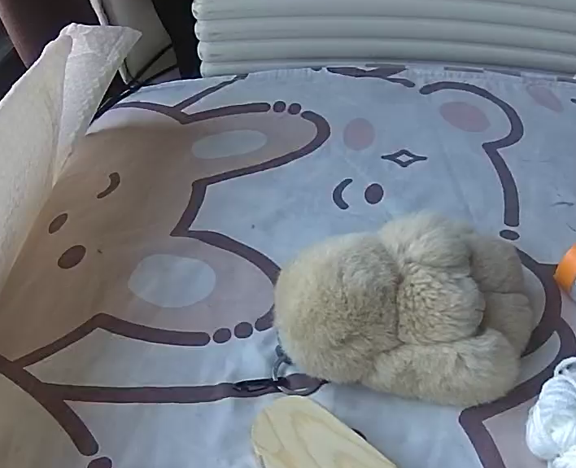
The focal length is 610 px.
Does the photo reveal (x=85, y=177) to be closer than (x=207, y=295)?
No

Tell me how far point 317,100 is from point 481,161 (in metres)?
0.168

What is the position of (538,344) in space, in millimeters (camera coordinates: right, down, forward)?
(159, 66, 357)

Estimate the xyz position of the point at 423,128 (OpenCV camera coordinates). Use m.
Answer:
(0.122, -0.099, 0.542)

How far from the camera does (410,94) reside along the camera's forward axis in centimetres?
57.8

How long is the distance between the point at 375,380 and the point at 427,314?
48 millimetres

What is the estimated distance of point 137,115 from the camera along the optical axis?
0.594 meters

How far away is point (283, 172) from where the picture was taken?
1.657ft

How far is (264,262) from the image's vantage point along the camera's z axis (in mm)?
426

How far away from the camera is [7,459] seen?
328mm

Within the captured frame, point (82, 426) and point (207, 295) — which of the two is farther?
point (207, 295)

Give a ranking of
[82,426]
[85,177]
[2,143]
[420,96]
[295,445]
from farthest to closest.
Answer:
[420,96] > [85,177] > [2,143] > [82,426] > [295,445]

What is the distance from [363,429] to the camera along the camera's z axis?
0.323 m

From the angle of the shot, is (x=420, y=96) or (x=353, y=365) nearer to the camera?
(x=353, y=365)

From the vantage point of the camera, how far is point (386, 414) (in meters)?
0.329

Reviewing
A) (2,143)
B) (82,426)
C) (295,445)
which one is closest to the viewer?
(295,445)

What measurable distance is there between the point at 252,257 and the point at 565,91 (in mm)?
389

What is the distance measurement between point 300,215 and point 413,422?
0.631ft

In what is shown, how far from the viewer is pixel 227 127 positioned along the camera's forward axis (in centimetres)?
56.3

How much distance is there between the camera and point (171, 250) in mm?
442

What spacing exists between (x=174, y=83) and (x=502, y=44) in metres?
0.347

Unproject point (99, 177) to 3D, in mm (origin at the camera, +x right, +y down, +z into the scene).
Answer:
(-169, -55, 529)
